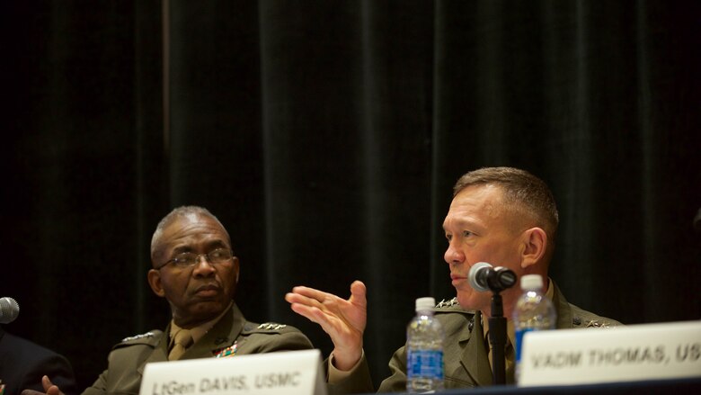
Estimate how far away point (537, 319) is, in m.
4.578
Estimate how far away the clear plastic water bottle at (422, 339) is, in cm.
424.2
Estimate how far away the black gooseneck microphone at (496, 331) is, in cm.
421.9
